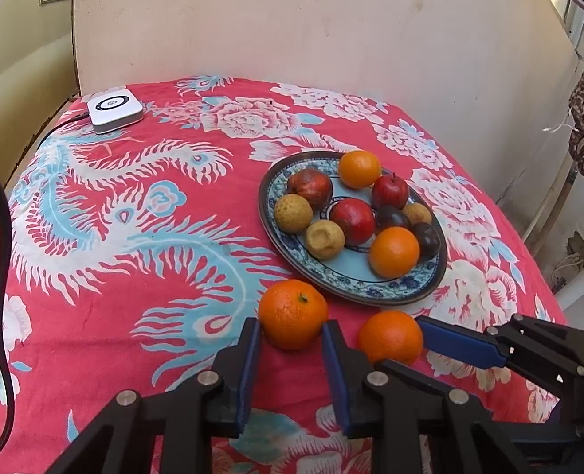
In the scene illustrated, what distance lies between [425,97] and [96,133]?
0.568 meters

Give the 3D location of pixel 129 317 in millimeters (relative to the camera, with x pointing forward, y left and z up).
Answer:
(121, 86, -42)

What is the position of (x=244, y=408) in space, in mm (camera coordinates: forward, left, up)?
(71, 15, -53)

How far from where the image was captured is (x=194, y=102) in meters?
0.291

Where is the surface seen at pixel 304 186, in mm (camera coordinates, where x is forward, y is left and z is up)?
(175, -8, 33)

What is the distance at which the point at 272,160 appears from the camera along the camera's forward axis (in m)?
0.238

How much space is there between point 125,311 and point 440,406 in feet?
0.490

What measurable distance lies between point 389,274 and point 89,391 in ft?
0.599

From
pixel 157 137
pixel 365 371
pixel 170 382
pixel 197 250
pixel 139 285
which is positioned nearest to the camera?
pixel 365 371

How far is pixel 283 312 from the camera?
11.8cm

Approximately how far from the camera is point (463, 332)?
0.115 m

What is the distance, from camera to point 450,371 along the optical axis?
0.138 metres

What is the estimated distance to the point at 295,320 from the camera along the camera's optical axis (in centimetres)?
11.7

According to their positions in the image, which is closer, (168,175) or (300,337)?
(300,337)

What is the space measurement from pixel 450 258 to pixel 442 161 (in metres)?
0.211

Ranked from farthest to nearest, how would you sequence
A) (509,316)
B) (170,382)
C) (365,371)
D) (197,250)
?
(509,316) → (197,250) → (170,382) → (365,371)

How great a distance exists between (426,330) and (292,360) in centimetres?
7.4

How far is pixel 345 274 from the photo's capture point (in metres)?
0.166

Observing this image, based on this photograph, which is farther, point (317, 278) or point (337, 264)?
point (337, 264)

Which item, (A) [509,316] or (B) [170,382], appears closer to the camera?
(B) [170,382]

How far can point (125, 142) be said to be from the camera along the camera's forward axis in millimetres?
215

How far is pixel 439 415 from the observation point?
0.059 m

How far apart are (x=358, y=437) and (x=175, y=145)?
0.251 meters
